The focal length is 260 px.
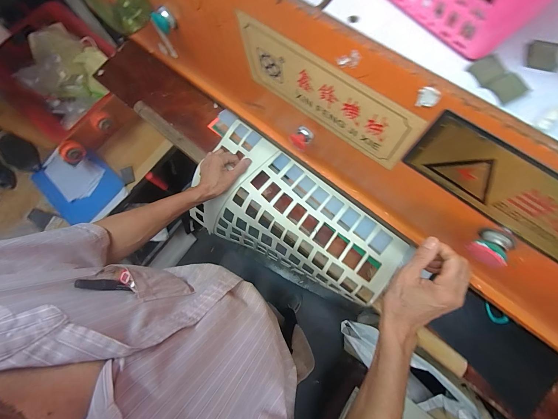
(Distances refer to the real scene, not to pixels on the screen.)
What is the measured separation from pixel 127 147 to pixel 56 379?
0.945 m

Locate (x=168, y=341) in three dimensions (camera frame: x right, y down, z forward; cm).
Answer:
(-10.9, 12.9, 25.6)

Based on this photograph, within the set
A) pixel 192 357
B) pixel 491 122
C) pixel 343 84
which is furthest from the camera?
pixel 343 84

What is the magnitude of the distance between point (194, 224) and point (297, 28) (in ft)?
4.316

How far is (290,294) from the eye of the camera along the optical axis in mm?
1457

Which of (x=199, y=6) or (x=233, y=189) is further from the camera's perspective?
(x=233, y=189)

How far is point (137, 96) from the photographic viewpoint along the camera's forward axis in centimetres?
74.9

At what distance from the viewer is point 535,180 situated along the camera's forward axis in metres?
0.231

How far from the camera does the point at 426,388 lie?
2.862ft

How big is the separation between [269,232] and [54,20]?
113.6 centimetres

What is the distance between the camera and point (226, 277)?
0.424 metres

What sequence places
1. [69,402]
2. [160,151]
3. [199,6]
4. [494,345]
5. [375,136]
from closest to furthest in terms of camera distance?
[69,402], [375,136], [199,6], [494,345], [160,151]

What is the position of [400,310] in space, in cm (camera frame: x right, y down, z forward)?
(16.3, 13.6, 34.8)

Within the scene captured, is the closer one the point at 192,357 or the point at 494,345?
the point at 192,357

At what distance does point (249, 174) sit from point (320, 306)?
3.563ft

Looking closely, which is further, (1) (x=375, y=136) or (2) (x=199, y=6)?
(2) (x=199, y=6)

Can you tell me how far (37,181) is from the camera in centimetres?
94.2

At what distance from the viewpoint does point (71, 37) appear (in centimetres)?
98.8

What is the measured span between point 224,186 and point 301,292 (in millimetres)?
1086

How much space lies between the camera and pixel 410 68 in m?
0.230

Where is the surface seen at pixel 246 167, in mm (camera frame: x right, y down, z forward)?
(-76, -98, 614)

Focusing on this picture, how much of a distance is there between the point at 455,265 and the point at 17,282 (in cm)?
48.4

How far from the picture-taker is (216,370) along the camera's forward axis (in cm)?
27.1
